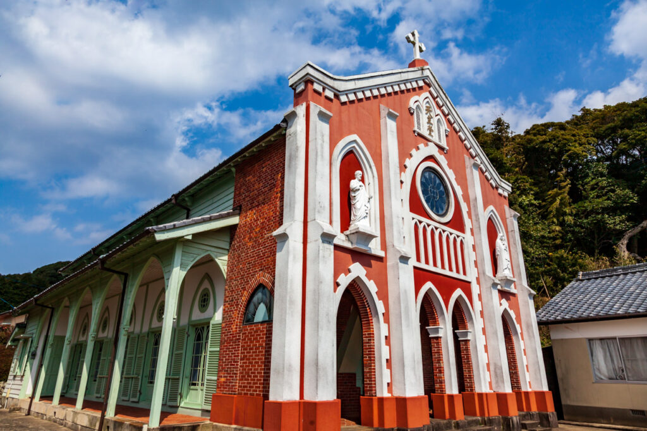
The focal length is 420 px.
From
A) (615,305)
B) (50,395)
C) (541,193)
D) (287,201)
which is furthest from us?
(541,193)

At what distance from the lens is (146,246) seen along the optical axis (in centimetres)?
1057

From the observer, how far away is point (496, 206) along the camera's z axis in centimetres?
1650

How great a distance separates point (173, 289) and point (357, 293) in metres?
4.19

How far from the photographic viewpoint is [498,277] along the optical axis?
1445 centimetres

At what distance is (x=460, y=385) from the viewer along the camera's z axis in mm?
14117

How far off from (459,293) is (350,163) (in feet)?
17.3

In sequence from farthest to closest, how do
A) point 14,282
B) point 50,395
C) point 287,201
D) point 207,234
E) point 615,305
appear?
1. point 14,282
2. point 50,395
3. point 615,305
4. point 207,234
5. point 287,201

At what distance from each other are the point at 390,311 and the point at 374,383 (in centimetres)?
162

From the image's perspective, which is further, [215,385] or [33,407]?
[33,407]

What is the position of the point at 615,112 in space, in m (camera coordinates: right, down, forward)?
(22.53, -7.92, 32.47)

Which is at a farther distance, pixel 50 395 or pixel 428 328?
pixel 50 395

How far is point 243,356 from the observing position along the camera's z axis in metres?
9.31

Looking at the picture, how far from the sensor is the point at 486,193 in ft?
52.5

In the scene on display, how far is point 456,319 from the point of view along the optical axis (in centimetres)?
1295

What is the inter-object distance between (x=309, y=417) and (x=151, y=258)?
5627mm

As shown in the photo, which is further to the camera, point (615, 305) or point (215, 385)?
point (615, 305)

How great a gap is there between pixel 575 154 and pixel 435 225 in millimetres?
22500

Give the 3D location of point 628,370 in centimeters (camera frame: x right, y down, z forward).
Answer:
(967, 489, 1334)

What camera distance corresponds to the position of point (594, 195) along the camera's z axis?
1089 inches

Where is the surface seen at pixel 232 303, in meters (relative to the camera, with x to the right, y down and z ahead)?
(-2.25, 2.17, 10.36)

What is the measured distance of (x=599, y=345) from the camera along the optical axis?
14180 millimetres

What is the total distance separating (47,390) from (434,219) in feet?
63.3
